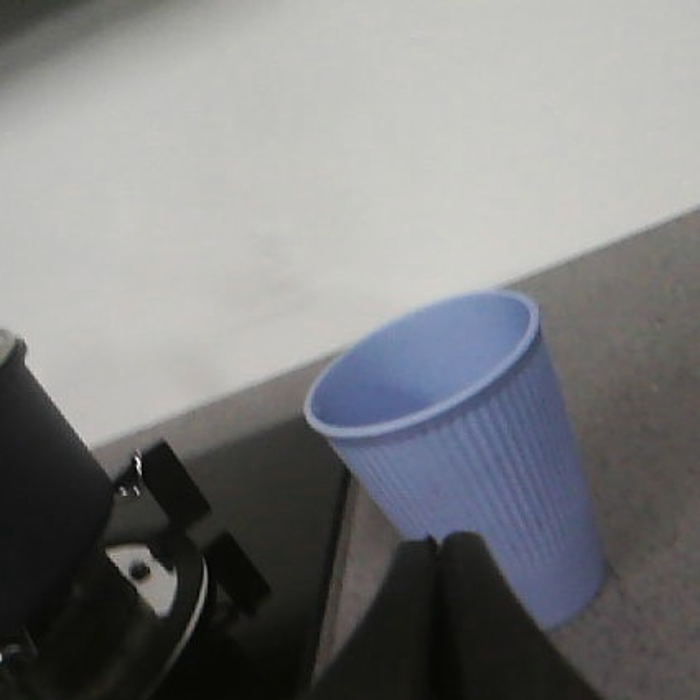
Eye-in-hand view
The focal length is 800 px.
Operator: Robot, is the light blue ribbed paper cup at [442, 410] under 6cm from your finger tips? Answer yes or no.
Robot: no
